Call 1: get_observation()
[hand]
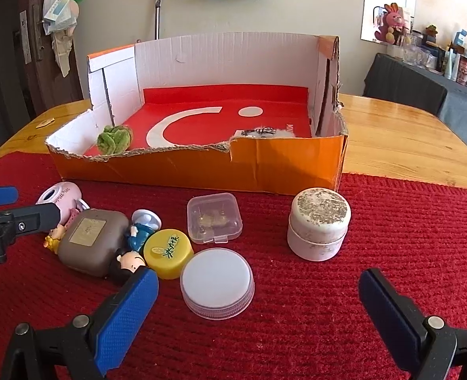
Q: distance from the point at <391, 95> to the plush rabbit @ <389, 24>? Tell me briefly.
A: ~435 millimetres
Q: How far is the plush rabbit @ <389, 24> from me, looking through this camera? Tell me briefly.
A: Roughly 819 millimetres.
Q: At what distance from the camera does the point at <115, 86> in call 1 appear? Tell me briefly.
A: 295 millimetres.
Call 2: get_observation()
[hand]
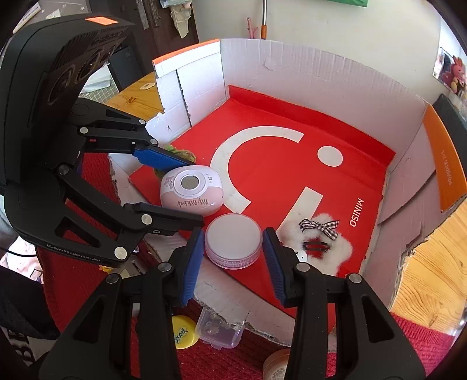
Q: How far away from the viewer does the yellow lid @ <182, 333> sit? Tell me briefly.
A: The depth is 98 millimetres.
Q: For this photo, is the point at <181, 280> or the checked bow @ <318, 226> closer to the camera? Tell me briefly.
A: The point at <181, 280> is closer to the camera.
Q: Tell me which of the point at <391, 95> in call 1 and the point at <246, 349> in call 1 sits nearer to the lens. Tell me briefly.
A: That's the point at <246, 349> in call 1.
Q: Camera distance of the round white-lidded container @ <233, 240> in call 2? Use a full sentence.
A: The round white-lidded container @ <233, 240> in call 2 sits about 113 millimetres away.
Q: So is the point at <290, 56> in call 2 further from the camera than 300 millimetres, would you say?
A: no
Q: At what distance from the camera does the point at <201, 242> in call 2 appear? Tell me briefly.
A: 107 millimetres from the camera.
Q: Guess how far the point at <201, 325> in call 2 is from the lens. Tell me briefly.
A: 103 millimetres, roughly.
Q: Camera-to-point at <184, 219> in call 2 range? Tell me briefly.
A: The point at <184, 219> in call 2 sits about 119 millimetres away.
